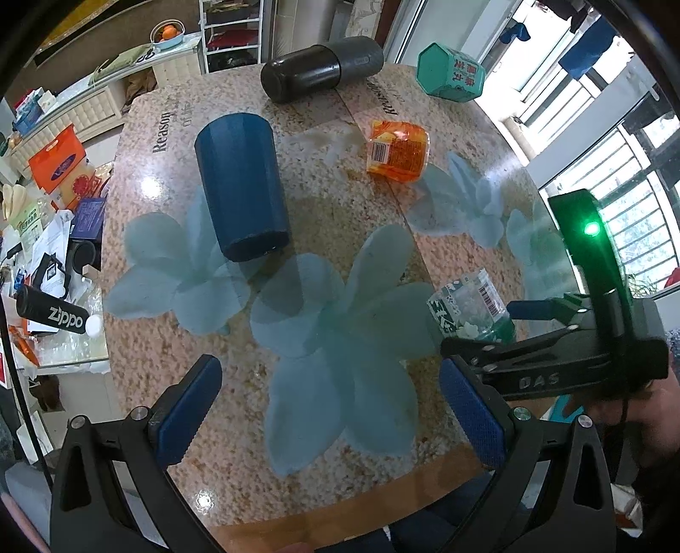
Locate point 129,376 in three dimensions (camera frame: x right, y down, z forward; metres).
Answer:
(-0.186, 0.085, 0.171)

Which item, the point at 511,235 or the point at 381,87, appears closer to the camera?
the point at 511,235

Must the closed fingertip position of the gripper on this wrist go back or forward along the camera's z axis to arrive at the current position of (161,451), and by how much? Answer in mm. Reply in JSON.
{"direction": "back", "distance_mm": 78}

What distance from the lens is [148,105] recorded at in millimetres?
255

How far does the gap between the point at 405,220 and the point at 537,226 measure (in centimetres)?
25.9

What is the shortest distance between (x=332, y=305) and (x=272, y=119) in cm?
24.1

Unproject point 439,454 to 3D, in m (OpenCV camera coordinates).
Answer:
(0.103, 0.168, 0.202)

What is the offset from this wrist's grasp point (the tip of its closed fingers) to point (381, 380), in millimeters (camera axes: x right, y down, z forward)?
(41, 50, 83)

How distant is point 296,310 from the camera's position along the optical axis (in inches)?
8.58

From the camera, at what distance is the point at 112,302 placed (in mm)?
185

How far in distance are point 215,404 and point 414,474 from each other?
0.635ft

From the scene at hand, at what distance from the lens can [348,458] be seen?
190mm

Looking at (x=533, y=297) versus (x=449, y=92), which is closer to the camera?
(x=533, y=297)

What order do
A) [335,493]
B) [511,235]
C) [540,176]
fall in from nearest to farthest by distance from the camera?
1. [335,493]
2. [511,235]
3. [540,176]

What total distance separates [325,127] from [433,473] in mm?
407

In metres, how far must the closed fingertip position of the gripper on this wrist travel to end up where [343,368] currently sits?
0.09

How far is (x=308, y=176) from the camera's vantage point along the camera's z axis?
25.7cm

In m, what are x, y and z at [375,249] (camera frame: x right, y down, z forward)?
(0.040, -0.032, 0.247)

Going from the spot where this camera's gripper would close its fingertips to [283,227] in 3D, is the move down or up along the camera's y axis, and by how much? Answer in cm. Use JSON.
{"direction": "up", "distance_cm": 7.4}

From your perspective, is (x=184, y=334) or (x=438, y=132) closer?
(x=184, y=334)

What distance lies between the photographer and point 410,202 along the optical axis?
272 millimetres

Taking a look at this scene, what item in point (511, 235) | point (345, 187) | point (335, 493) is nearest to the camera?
point (335, 493)

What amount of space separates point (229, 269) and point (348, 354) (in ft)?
0.42

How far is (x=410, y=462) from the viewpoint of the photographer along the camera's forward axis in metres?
0.20

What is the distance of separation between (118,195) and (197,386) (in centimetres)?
27.3

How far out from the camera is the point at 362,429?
19.9 cm

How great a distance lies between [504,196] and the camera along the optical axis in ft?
1.03
